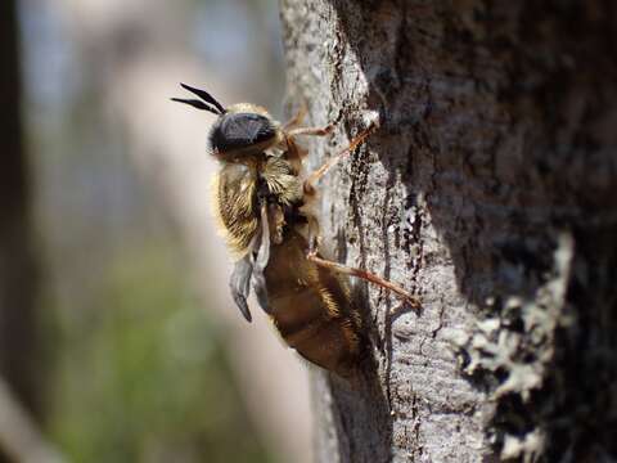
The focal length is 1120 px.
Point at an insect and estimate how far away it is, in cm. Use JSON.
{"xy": [283, 233], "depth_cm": 5.4}
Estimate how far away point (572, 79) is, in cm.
3.5
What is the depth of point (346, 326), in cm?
4.7
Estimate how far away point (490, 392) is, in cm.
3.9
